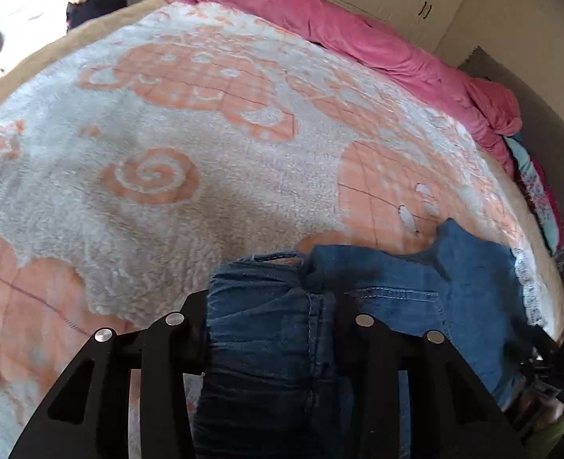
### Distance from camera to the surface at x=344, y=146 minus distance to the waistband seen at x=269, y=320: what is it?
The surface at x=344, y=146 is 6.4 in farther back.

### In terms of depth, which comes first from the camera: the surface at x=145, y=272 or the surface at x=376, y=269?
The nearer one is the surface at x=145, y=272.

### What's the range from the camera to the surface at x=346, y=200?
About 8.0 in.

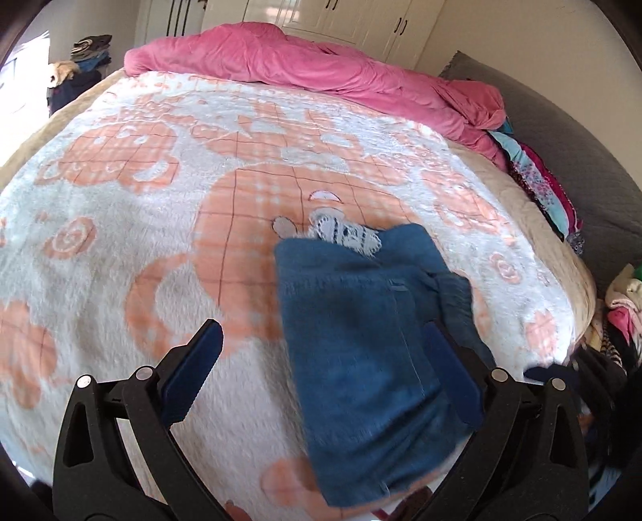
### Distance from camera to the surface at x=423, y=78 minus distance to the surface at x=325, y=385: what is it?
The surface at x=423, y=78 is 29.1 in farther back.

### In terms of depth, which comes first from the camera: the surface at x=125, y=281 or the pink duvet seen at x=301, y=64?
The nearer one is the surface at x=125, y=281.

### What's the range from the camera to the surface at x=224, y=126?
About 13.4 in.

